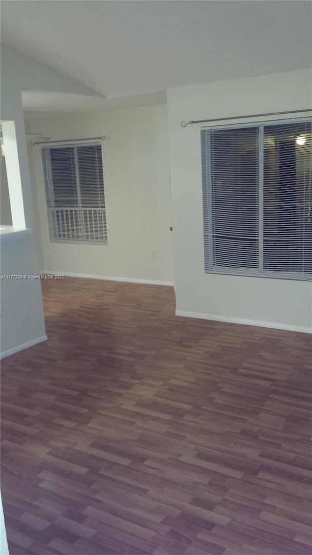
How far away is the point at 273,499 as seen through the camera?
2.26 metres

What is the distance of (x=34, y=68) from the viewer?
13.8ft

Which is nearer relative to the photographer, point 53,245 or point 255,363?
point 255,363

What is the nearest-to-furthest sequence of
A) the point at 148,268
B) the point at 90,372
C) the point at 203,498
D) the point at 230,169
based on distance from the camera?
the point at 203,498 → the point at 90,372 → the point at 230,169 → the point at 148,268

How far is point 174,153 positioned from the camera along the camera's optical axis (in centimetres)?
482

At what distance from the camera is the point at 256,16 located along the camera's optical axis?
10.7 ft

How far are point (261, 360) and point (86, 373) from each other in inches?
54.3

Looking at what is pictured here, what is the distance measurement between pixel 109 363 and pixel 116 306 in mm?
1687

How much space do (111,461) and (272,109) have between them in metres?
3.15

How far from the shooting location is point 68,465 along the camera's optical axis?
2.61 meters

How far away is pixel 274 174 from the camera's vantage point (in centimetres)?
436

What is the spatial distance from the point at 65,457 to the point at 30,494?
1.08 ft

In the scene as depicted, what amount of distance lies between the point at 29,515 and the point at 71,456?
477mm

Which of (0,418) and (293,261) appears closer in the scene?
(0,418)

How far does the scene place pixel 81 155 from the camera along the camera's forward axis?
6.89 meters

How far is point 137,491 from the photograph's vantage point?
7.77 ft

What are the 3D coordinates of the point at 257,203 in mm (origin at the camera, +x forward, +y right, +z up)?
(4488, 932, 677)

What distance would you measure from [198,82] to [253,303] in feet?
6.92

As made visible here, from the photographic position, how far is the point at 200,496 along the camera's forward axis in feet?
7.59

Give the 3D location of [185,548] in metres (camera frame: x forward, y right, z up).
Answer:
(2.00, 0.12, -1.11)

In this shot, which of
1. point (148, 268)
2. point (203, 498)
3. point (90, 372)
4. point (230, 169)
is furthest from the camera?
point (148, 268)

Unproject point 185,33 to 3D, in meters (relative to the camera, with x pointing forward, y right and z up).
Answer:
(3.59, 0.21, 1.79)
